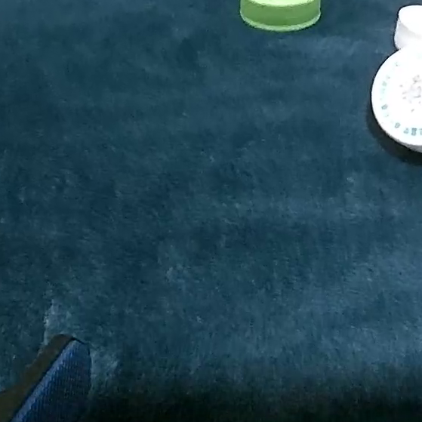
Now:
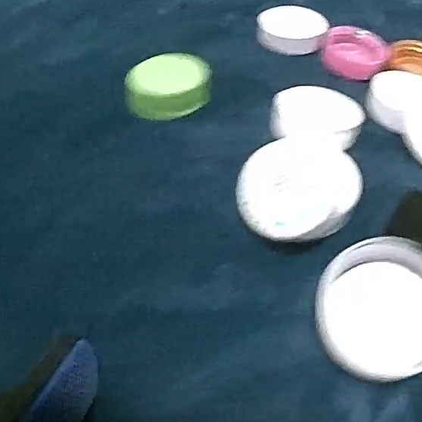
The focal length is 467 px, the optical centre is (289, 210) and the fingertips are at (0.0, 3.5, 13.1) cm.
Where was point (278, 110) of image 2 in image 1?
[401, 23]
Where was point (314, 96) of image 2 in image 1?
out of view
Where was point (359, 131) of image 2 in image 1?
out of view
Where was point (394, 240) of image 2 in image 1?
out of view
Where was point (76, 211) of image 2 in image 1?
[188, 121]
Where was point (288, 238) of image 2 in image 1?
out of view
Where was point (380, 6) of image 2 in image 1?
out of view
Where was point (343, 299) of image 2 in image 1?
out of view
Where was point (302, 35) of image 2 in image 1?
out of view
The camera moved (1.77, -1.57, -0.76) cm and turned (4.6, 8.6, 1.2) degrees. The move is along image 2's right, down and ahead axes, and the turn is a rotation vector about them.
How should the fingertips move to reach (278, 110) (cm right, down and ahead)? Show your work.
Match in image 1: (401, 23)
Lens distortion: too large to triangulate
Estimated depth ~ 16.3 cm
Right of the camera = (x - centre x) * depth / focal length = (278 - 289) * 16.3 / 467 = -0.4 cm
Down from the camera = (y - centre y) * depth / focal length = (110 - 210) * 16.3 / 467 = -3.5 cm
Offset = (right, down, depth) - fingertips = (-0.4, -3.5, 16.3) - (0.0, 3.5, 13.1) = (-0.4, -7.0, 3.2) cm
If I closed now, would that point be between the fingertips? no
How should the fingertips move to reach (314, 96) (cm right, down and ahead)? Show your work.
Match in image 1: out of view, so can't triangulate
Estimated depth ~ 17.0 cm
Right of the camera ~ 0.9 cm
Down from the camera ~ -4.3 cm
Offset = (right, down, depth) - fingertips = (0.9, -4.3, 17.0) - (0.0, 3.5, 13.1) = (0.9, -7.8, 3.9) cm
If I closed now, would that point be between the fingertips? no
